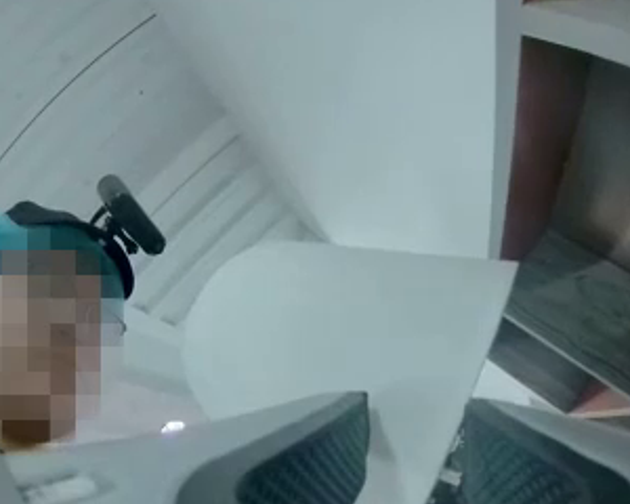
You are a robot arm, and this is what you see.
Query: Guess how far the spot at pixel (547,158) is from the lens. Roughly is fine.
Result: 18 cm
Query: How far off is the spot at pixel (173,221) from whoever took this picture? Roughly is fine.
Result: 189 cm
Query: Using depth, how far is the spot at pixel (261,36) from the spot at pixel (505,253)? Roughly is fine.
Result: 68 cm
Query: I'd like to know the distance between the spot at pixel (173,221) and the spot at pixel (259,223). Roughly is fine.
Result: 59 cm
